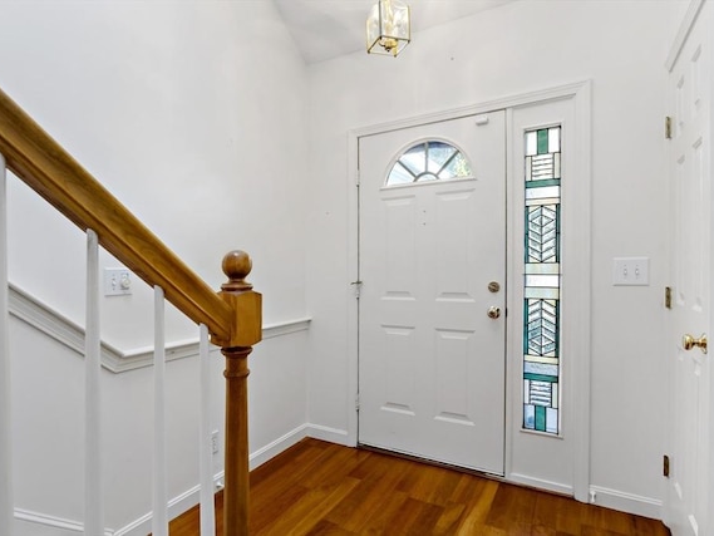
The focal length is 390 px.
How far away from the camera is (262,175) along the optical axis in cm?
241

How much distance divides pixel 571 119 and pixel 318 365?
2135mm

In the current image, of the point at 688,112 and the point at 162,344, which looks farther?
the point at 688,112

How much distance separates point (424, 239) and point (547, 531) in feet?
5.14

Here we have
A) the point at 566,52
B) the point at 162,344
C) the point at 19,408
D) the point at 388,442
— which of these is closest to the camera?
the point at 162,344

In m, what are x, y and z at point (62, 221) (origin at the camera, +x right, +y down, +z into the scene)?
(-1.13, -0.18, 1.45)

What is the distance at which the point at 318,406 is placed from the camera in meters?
2.73

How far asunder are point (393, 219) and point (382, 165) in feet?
1.20

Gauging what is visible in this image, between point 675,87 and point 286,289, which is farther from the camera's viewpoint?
point 286,289

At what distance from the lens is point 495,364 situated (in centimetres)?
221

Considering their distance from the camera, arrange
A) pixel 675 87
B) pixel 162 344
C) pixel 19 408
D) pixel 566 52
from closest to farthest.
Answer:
pixel 162 344 → pixel 19 408 → pixel 675 87 → pixel 566 52

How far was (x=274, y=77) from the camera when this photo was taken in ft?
8.16

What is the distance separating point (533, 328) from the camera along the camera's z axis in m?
2.15

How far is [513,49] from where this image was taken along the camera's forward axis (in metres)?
2.16

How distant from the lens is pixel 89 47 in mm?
1528

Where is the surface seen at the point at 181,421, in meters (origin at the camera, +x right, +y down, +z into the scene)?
(-0.86, 0.75, 1.86)

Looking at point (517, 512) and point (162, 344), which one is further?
point (517, 512)

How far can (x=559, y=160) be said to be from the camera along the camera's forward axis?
2.09 m

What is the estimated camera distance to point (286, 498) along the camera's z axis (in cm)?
200

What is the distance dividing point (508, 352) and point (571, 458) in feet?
1.96

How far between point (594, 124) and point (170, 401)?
2497 millimetres

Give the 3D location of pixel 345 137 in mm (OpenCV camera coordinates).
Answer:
(-80, -894, 2651)

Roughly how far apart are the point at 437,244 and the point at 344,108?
1146 millimetres
